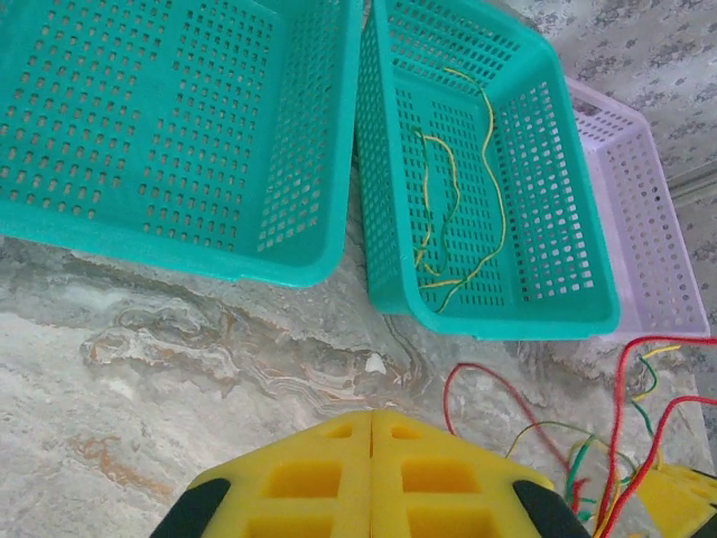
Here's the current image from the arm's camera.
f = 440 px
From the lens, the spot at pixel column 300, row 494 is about 72 mm away.
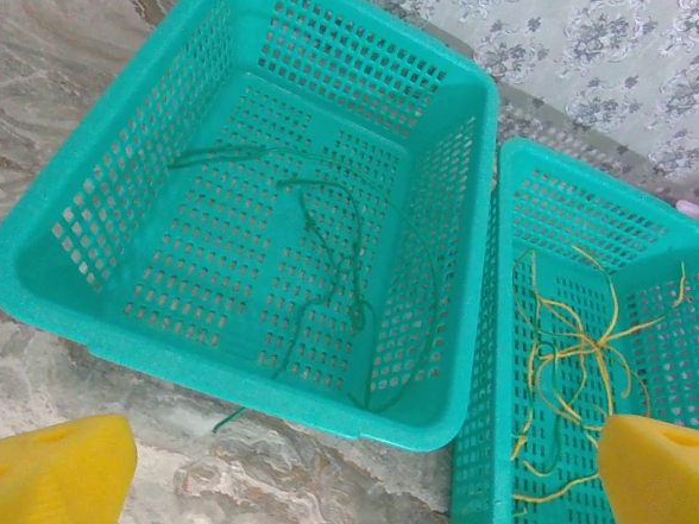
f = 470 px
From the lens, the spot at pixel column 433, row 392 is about 282 mm away.
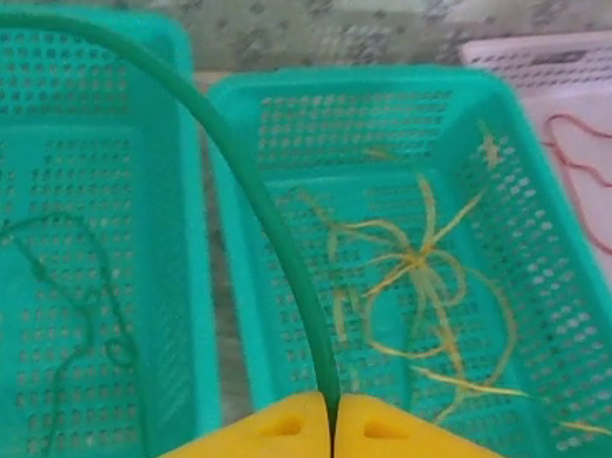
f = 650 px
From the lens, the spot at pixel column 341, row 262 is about 542 mm away.
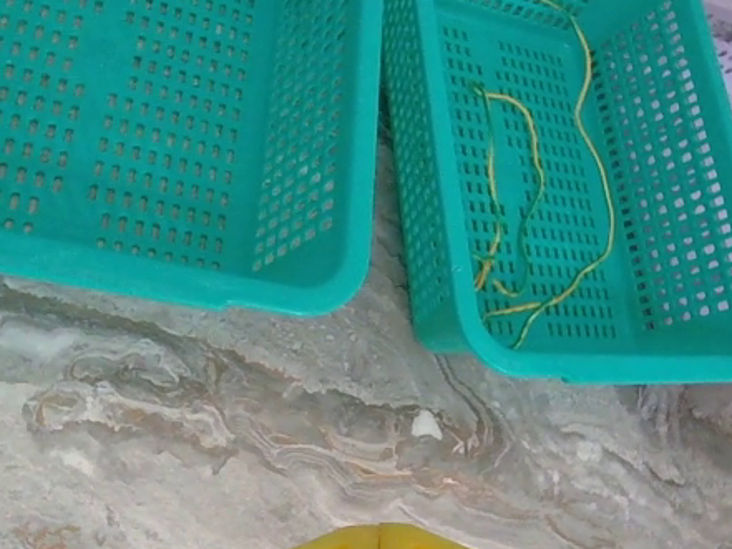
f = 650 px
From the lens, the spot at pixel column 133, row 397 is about 337 mm away.
